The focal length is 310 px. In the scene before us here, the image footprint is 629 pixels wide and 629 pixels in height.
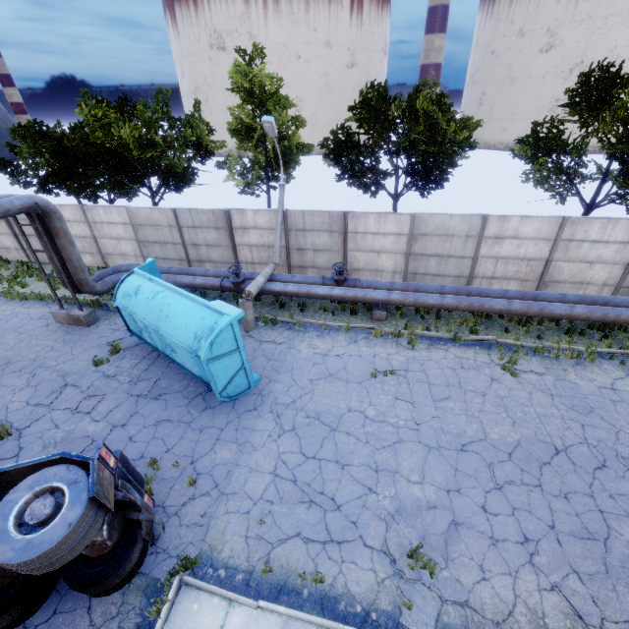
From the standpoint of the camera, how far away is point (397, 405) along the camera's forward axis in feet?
30.8

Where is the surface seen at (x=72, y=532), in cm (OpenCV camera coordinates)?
(-334, 300, 433)

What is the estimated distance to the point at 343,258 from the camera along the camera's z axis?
15.4 meters

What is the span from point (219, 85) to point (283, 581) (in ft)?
280

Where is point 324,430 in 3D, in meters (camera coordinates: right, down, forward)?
(0.29, 3.22, 8.70)

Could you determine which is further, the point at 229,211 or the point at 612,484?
the point at 229,211

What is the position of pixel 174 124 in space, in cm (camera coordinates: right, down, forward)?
(-868, -1179, 1950)

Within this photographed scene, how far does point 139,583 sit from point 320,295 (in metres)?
10.0

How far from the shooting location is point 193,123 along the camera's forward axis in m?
19.5

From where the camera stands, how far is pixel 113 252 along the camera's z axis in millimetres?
18328

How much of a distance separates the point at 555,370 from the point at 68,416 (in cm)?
1548

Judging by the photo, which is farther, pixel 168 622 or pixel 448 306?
pixel 448 306

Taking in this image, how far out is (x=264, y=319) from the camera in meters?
13.1

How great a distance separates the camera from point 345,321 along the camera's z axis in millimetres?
13312

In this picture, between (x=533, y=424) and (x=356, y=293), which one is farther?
(x=356, y=293)

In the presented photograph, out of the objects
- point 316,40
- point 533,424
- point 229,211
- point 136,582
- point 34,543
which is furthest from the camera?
point 316,40

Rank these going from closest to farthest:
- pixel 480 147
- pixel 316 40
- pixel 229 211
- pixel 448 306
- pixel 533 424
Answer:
pixel 533 424 → pixel 448 306 → pixel 229 211 → pixel 316 40 → pixel 480 147

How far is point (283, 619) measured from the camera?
5441mm

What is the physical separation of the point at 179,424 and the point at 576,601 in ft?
30.7

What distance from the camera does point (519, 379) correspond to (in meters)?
10.1

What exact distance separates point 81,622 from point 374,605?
5.15 m

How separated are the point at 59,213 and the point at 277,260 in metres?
8.58

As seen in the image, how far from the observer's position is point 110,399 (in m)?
9.90
